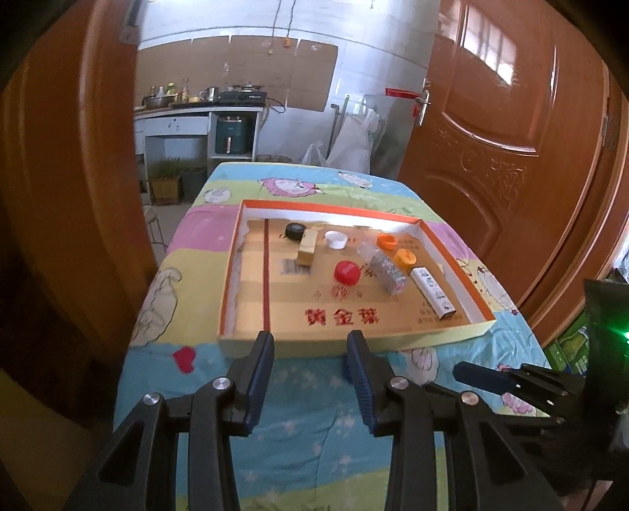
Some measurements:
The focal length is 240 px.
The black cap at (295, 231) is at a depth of 31 centimeters.
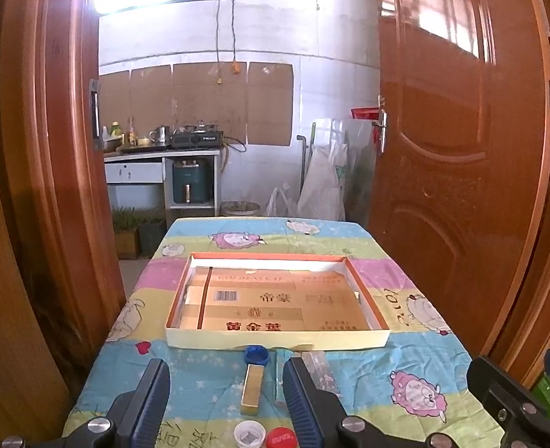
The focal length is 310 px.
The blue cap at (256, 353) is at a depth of 36 centimeters.
